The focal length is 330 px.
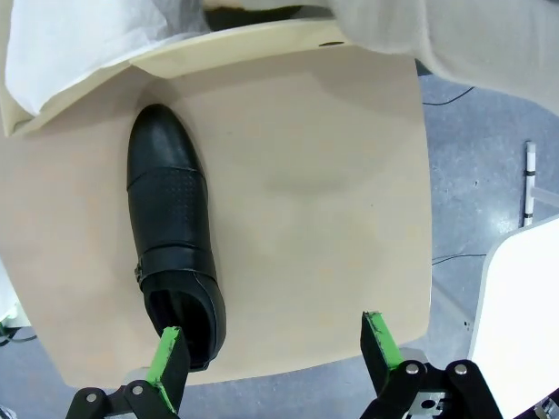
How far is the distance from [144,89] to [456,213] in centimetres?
139.7

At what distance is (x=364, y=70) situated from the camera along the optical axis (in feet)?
1.106

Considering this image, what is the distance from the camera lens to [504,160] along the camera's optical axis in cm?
130.6

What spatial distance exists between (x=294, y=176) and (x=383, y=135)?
112 mm

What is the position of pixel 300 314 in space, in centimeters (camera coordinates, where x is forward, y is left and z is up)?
(40.7, -2.7, -13.4)

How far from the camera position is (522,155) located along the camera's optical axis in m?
1.308

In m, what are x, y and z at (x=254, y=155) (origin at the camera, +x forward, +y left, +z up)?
(0.352, 0.027, 0.057)

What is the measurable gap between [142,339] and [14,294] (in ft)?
1.103

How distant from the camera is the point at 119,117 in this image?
0.329m

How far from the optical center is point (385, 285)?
1.341 feet

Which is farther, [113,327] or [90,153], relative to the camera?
[113,327]

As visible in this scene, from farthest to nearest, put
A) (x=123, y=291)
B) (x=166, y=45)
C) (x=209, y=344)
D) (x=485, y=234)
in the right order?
1. (x=485, y=234)
2. (x=123, y=291)
3. (x=209, y=344)
4. (x=166, y=45)

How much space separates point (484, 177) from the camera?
1.318m

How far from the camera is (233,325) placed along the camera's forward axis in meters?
0.404

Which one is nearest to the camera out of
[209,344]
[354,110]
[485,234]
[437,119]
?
[209,344]

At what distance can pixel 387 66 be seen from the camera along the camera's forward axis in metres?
0.338

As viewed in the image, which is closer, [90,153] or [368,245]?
[90,153]

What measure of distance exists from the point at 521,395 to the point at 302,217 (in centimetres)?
71.6

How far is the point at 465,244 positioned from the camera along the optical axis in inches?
54.81

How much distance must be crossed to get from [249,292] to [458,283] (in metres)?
1.417

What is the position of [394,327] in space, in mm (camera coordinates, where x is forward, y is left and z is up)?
(428, -161, -165)

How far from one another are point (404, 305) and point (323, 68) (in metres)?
0.320

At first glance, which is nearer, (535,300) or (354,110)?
(354,110)
